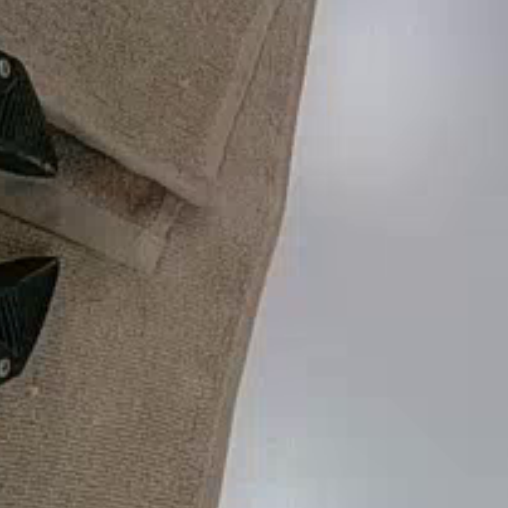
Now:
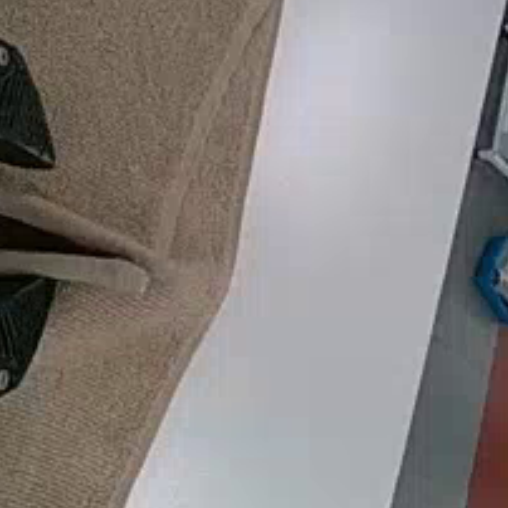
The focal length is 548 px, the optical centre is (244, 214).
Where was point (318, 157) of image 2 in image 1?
[394, 106]
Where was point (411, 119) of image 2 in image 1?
[479, 55]
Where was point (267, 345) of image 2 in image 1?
[379, 291]
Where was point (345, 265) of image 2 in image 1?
[440, 206]
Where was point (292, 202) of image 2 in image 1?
[378, 153]
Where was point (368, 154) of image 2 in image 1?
[443, 96]
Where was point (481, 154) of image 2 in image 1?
out of view
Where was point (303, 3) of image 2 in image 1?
out of view
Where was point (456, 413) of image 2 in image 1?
out of view
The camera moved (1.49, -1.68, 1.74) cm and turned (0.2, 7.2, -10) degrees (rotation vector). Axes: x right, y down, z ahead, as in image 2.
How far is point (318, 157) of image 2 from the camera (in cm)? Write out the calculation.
Match in image 1: (394, 106)
Lens distortion: small
With the camera's turn undone = (394, 106) rotated by (-0.2, -7.2, 10) degrees = (338, 132)
Shift in y = 132 - 157 = -25 px
Pixels from centre = 132 - 214 = -82 px
Depth = (focal length * move down - pixels from centre * move ahead) / shift = (548 * (-1.68) - (-82) * 1.74) / (-25) = (-920.64 - (-142.68)) / (-25) = -777.96 / (-25) = 31.1 cm
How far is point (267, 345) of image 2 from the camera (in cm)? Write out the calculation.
Match in image 1: (379, 291)
Lens distortion: small
With the camera's turn undone = (379, 291) rotated by (-0.2, -7.2, 10) degrees = (293, 307)
Shift in y = 307 - 345 = -38 px
Pixels from centre = 307 - 214 = 93 px
Depth = (focal length * move down - pixels from centre * move ahead) / shift = (548 * (-1.68) - 93 * 1.74) / (-38) = (-920.64 - 161.82) / (-38) = -1082.46 / (-38) = 28.5 cm
